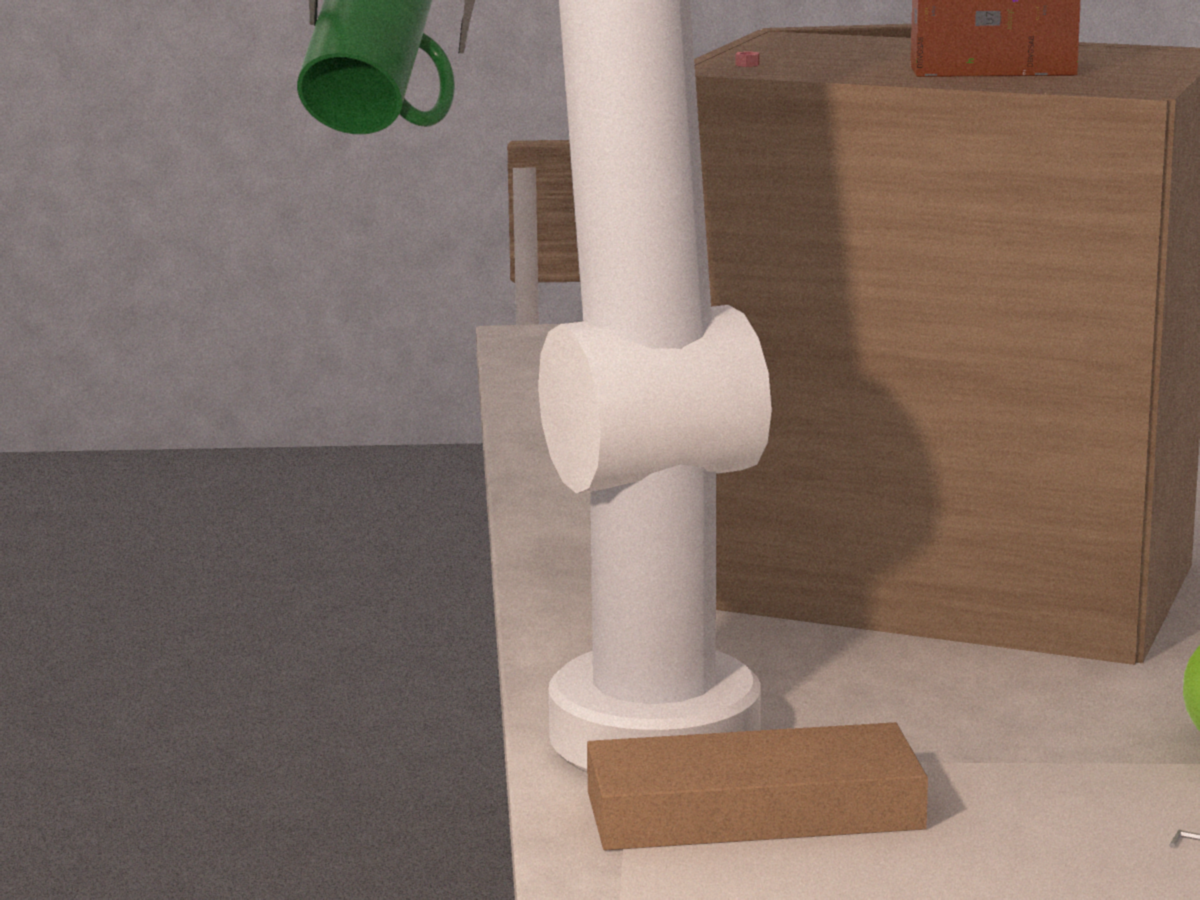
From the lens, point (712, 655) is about 1.3 metres away.
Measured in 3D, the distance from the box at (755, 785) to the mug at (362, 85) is 0.6 metres.
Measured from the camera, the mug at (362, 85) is 1.6 metres away.
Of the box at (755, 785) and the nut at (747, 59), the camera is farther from the nut.
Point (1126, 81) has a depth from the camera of 1.4 metres.
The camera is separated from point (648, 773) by 1.2 metres.
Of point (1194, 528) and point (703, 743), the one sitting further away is point (1194, 528).
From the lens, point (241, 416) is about 4.7 metres away.
